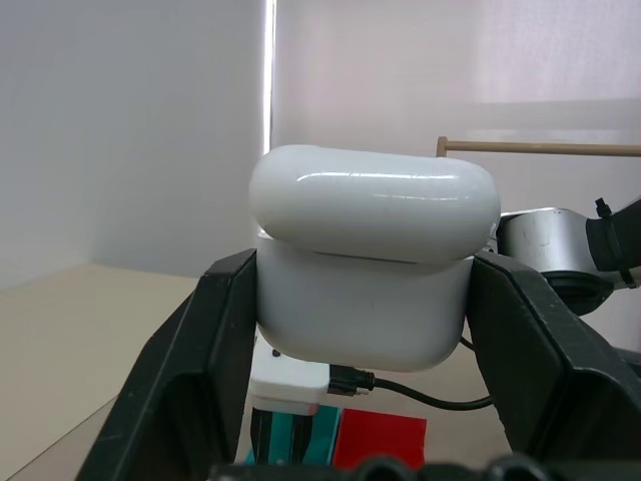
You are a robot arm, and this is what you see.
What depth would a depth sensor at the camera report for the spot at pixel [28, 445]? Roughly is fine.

~33 cm

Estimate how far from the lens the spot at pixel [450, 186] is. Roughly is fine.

~8 cm

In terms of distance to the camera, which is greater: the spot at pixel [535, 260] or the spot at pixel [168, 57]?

the spot at pixel [168, 57]

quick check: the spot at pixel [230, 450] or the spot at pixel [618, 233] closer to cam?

the spot at pixel [230, 450]

